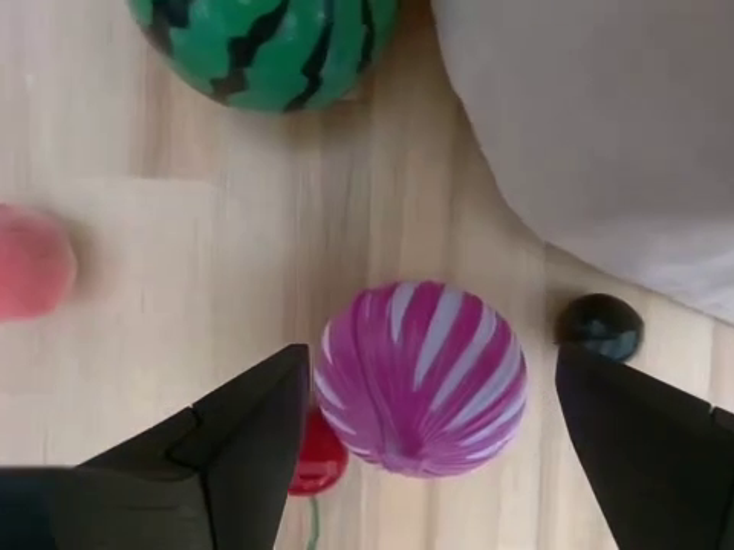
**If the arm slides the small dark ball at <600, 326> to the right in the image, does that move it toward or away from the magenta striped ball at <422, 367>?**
away from

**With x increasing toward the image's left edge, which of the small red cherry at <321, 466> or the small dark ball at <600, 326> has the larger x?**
the small red cherry

